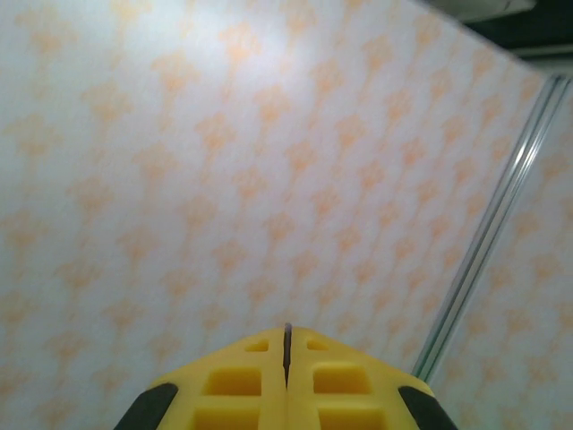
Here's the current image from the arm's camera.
For this image, determine the depth of the spot at pixel 470,85. 64.3cm
Which one is more distant from the lens: the spot at pixel 260,220 or the spot at pixel 458,344? the spot at pixel 458,344
Let me know the depth of the spot at pixel 108,342. 55.8cm
Which one is closer to the lens, the spot at pixel 559,318 or the spot at pixel 453,398, in this image? the spot at pixel 559,318
